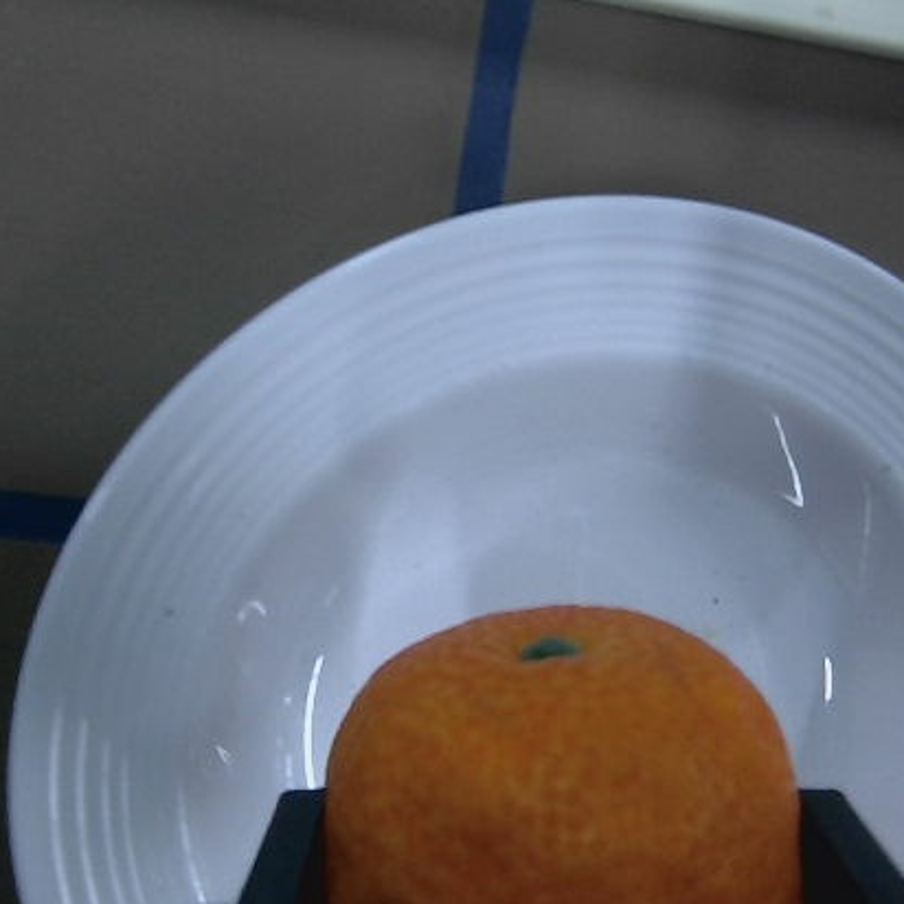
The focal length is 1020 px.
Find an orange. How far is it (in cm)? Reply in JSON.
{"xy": [565, 808], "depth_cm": 13.0}
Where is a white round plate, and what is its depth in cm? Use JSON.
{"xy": [672, 409], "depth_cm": 20.6}
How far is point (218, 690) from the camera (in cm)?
19.4
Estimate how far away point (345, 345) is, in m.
0.184
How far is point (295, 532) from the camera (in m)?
0.193
